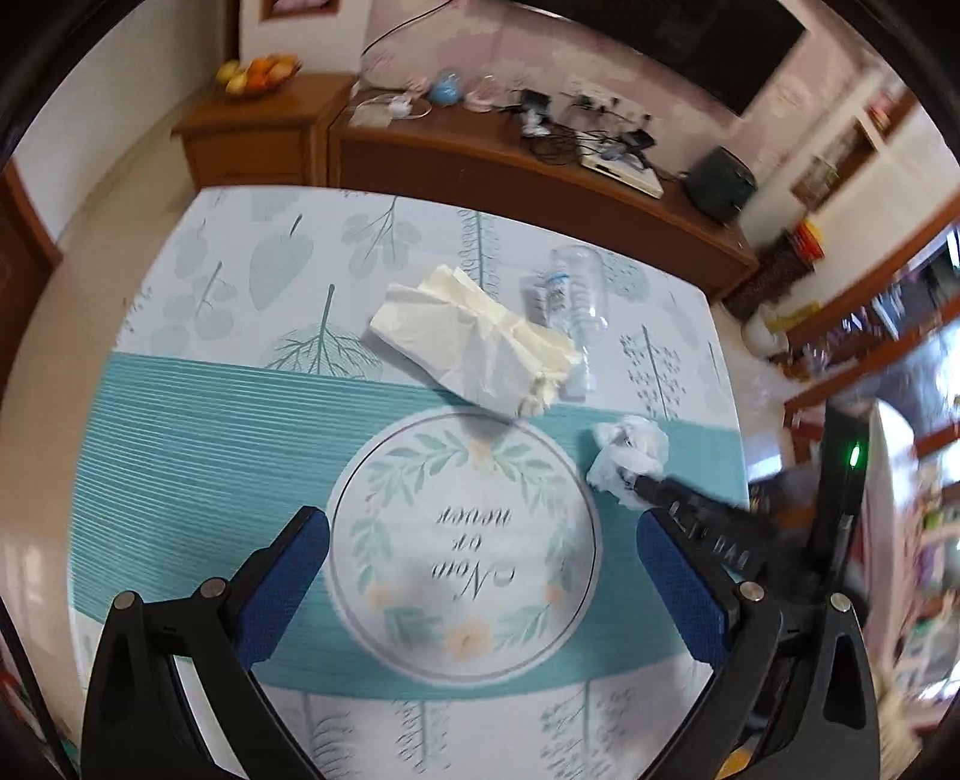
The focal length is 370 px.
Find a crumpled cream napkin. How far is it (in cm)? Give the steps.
Location: (473, 342)
Edge pixels: (387, 287), (558, 394)
Size in pixels = √((558 − 387)² + (394 − 287)²) = 202 px
Physical size ≈ 13.9 cm
Depth = focal length × physical size ÷ size in pixels = 370 × 13.9 ÷ 202 = 25.5 cm
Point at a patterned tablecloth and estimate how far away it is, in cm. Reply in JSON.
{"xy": [198, 432], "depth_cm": 21.0}
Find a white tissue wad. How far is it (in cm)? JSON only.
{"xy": [630, 455], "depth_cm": 25.4}
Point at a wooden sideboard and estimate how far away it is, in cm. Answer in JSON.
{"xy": [455, 156], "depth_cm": 92.6}
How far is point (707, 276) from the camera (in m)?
1.34
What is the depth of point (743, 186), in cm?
97.7
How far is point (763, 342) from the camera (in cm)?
141.6
